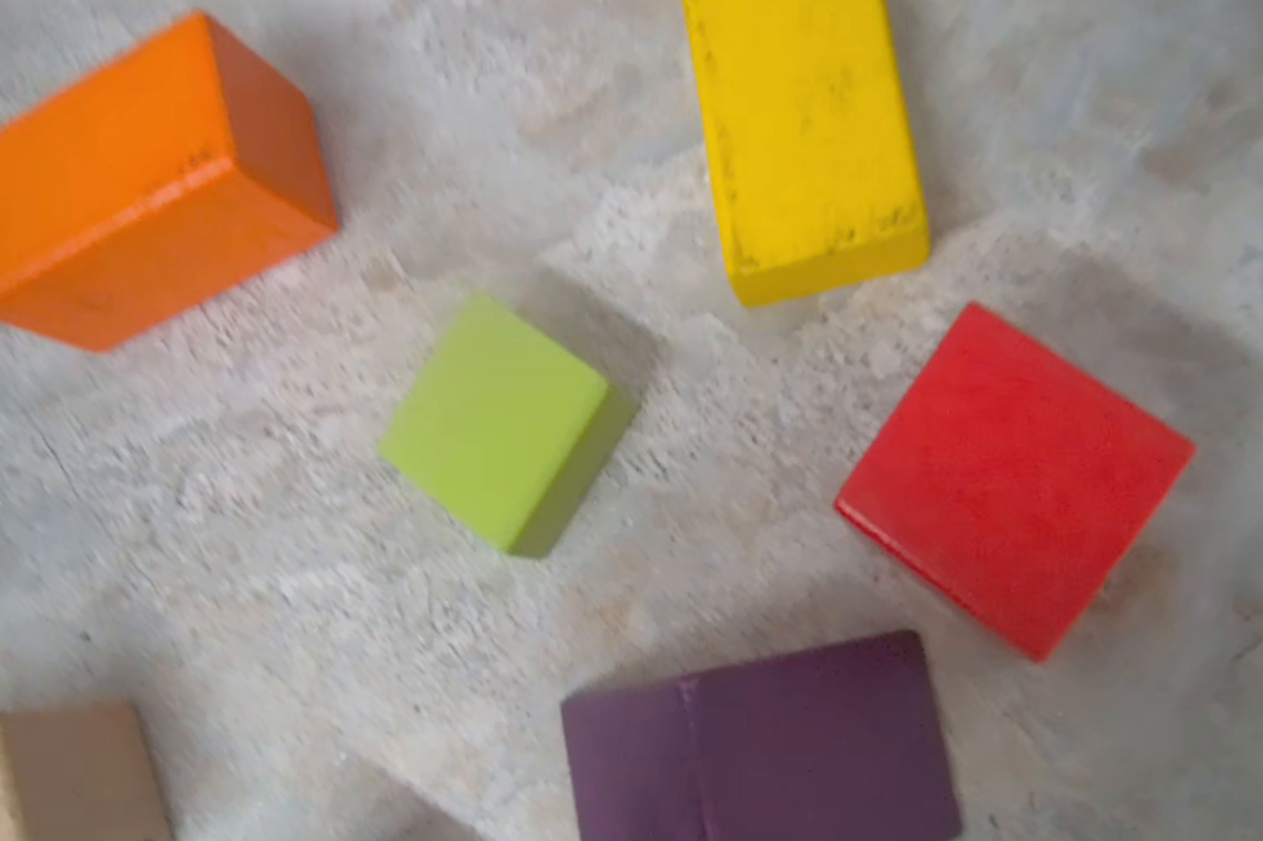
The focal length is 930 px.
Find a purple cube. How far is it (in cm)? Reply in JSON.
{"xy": [763, 776], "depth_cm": 12.4}
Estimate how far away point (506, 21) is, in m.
0.172
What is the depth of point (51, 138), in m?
0.160
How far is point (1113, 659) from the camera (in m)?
0.132
